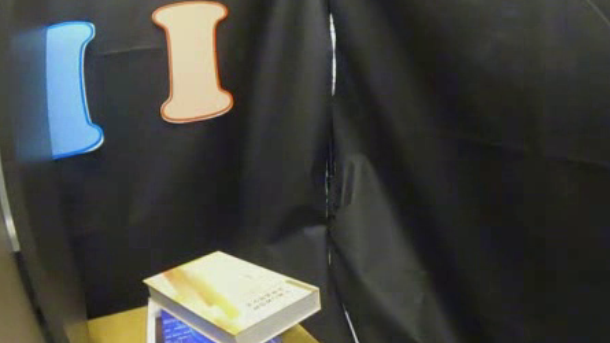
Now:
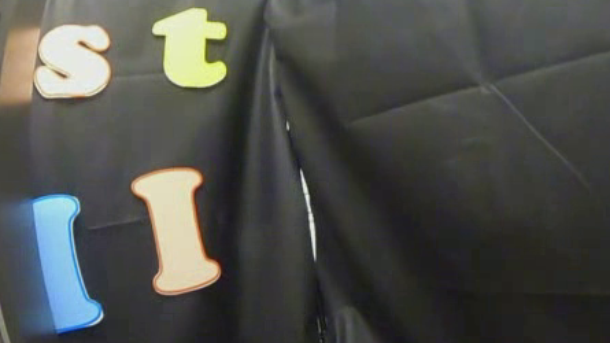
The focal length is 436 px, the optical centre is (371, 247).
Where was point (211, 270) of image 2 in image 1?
[223, 101]
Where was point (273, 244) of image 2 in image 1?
[291, 84]
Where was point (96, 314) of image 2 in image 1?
[96, 140]
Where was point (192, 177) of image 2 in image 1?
[217, 10]
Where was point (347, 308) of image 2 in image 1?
[359, 156]
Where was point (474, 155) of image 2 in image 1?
[524, 15]
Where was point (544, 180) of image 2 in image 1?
[593, 50]
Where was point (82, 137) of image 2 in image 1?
out of view
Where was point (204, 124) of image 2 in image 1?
out of view
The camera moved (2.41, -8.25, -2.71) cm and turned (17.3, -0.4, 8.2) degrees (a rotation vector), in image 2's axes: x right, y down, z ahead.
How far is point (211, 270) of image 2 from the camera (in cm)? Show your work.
In image 1: (223, 101)
Lens distortion: too large to triangulate
Depth ≈ 94.5 cm
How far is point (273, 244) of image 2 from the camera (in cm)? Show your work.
In image 1: (291, 84)
Lens distortion: too large to triangulate
Depth ≈ 102.4 cm
